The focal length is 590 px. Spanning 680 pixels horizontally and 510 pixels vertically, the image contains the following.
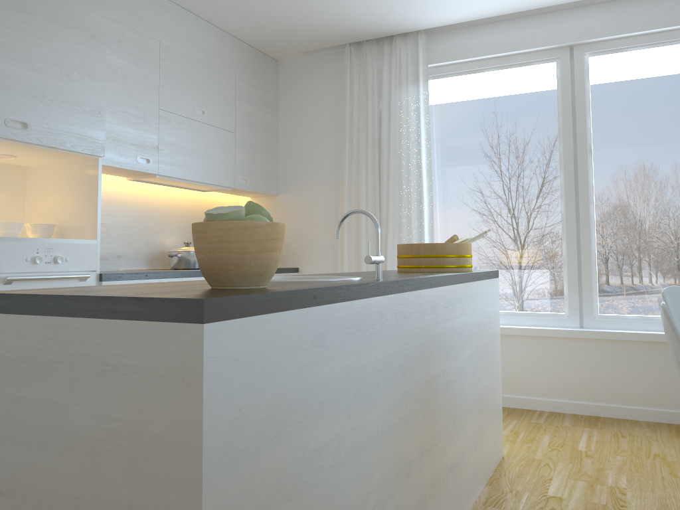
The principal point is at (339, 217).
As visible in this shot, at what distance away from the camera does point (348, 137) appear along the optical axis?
4605 millimetres

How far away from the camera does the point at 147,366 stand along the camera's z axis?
3.20 feet

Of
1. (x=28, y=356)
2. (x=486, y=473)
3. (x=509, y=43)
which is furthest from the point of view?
(x=509, y=43)

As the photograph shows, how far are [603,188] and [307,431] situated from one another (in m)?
3.33

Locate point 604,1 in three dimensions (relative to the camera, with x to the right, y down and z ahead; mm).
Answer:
(1753, -1433, 3894)

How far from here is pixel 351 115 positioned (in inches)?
181

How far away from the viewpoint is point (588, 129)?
3.97 metres

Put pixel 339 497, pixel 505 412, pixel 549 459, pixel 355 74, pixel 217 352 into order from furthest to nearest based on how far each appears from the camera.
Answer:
pixel 355 74 → pixel 505 412 → pixel 549 459 → pixel 339 497 → pixel 217 352

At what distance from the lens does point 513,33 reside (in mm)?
4147

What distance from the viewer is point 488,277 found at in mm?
2851

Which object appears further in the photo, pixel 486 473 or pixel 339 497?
pixel 486 473

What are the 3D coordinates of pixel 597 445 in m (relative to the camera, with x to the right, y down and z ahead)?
(1.39, 1.23, 3.17)

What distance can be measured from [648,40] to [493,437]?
8.98 ft

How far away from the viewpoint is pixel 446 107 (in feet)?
14.5

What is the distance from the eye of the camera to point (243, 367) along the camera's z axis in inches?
40.2

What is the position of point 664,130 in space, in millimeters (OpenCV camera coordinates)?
(2087, -562, 3781)

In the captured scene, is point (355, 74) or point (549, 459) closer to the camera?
point (549, 459)

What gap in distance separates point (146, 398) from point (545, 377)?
348 centimetres

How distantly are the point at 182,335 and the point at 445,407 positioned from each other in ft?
4.66

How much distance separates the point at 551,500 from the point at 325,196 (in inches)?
111

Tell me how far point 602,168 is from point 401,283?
8.97 feet

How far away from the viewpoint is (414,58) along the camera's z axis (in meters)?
4.43

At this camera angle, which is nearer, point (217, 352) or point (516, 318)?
point (217, 352)
